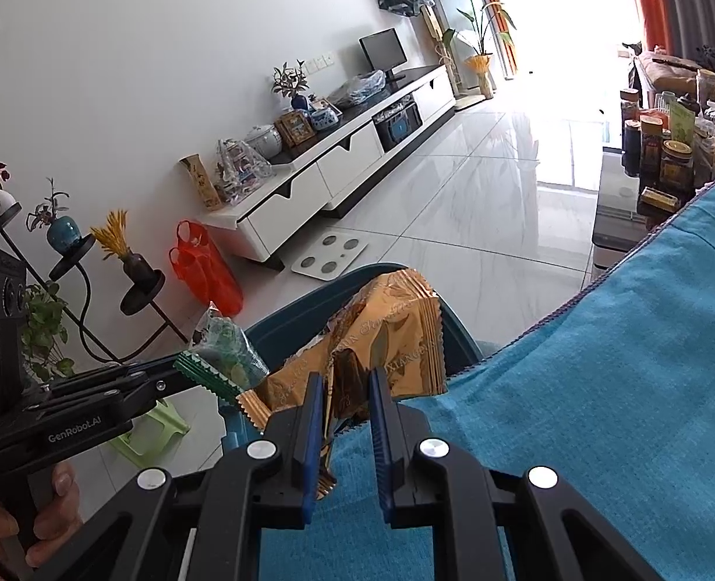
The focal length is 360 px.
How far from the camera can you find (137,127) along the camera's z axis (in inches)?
48.51

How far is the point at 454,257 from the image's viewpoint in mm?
1312

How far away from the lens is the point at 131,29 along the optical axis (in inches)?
41.28

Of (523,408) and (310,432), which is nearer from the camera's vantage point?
(310,432)

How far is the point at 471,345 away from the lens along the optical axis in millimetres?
232

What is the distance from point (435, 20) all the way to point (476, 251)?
7.151 feet

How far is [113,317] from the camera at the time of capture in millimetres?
1312

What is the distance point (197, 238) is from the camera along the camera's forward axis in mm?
1436

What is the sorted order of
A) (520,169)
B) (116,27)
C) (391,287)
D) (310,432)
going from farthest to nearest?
(520,169), (116,27), (391,287), (310,432)

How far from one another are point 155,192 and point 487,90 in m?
2.59

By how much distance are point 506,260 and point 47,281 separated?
1.72 meters

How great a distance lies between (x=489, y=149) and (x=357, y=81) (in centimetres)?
91.0

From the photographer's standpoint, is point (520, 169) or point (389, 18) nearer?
point (520, 169)

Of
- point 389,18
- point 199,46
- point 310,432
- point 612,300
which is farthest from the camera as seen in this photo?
point 389,18

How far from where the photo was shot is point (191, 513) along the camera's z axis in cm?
5.9

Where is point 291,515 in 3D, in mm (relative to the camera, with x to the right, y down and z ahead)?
(-13, 46, 62)

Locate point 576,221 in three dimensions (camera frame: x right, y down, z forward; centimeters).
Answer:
(88.4, -27.9, 123.4)

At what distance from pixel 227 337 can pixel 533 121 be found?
8.205 ft

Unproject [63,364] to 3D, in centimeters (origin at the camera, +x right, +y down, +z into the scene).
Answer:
(-114.2, 28.7, 102.6)

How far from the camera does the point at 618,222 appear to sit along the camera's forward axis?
0.61m

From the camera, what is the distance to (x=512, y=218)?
4.506ft

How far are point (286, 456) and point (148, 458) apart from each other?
1322 millimetres

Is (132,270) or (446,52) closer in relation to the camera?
(132,270)
